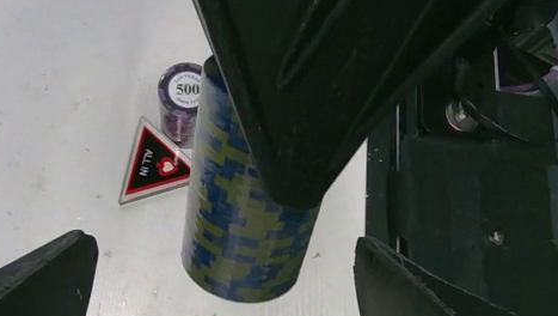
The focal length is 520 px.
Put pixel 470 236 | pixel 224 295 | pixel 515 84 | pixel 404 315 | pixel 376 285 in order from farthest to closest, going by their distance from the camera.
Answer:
pixel 515 84 > pixel 470 236 > pixel 224 295 > pixel 376 285 > pixel 404 315

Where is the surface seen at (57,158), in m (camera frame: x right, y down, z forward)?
(-0.168, 0.000, 0.380)

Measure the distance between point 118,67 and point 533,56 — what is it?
372mm

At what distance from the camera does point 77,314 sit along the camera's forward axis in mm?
129

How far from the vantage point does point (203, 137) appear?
0.14m

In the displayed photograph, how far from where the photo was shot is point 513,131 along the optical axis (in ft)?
1.52

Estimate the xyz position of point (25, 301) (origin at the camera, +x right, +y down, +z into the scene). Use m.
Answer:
(-0.051, 0.028, 0.098)

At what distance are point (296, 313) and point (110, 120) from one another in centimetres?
20.5

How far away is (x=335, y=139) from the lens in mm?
117

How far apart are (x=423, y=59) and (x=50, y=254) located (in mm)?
92

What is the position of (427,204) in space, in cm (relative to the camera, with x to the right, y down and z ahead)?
(12.0, 3.8, 43.2)

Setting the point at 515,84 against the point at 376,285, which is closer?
the point at 376,285

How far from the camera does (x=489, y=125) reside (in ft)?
1.45

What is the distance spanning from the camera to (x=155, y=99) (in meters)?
0.41

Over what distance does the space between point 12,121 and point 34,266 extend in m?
0.32

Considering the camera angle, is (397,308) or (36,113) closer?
(397,308)

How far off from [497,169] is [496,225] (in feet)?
0.16

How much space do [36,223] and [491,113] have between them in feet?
1.26

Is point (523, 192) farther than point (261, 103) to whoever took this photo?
Yes

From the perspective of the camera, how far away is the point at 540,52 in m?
0.50

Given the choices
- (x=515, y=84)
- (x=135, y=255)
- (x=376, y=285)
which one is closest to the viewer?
(x=376, y=285)

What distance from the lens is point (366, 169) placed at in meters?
0.43

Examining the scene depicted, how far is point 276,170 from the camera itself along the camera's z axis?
11.9cm
